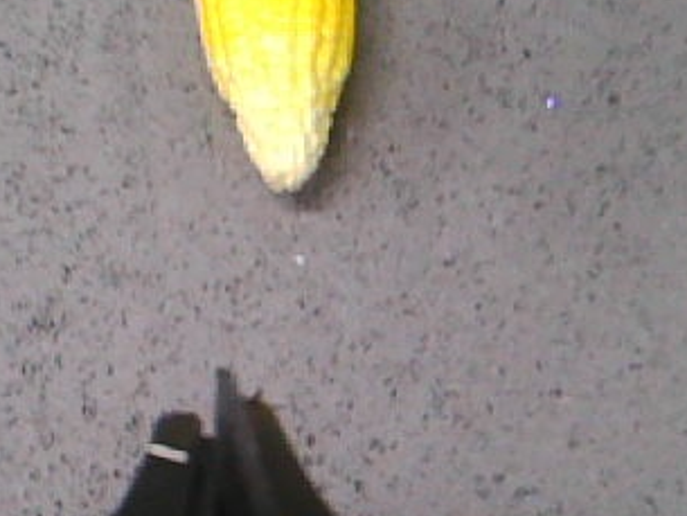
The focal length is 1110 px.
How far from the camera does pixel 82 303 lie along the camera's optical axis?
276mm

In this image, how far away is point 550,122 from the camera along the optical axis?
31.6cm

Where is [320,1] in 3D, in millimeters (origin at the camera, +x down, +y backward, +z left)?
(-66, -285, 6)

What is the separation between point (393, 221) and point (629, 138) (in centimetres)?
7.1

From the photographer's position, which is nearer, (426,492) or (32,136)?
(426,492)

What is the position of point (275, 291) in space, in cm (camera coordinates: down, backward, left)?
(0.9, -28.2, 1.7)

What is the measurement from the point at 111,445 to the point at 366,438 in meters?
0.060

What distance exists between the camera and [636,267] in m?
0.295

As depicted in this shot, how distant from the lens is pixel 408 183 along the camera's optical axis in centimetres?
30.2

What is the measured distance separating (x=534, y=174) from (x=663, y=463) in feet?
0.266

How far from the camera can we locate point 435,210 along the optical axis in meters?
0.299

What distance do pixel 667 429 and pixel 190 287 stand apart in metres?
0.117

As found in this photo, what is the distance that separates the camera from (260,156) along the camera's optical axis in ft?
0.911

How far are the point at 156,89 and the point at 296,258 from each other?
0.222ft

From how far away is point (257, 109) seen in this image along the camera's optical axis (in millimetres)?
276

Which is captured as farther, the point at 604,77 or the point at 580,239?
the point at 604,77

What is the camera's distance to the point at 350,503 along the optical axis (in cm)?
25.7

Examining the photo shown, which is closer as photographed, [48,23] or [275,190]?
[275,190]

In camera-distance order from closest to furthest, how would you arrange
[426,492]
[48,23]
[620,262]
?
[426,492] → [620,262] → [48,23]

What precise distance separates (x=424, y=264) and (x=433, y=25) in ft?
0.267

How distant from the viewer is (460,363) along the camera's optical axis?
27.7 cm

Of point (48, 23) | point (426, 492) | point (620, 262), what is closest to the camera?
point (426, 492)

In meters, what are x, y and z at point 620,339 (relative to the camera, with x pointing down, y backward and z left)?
(0.019, -0.284, -0.067)
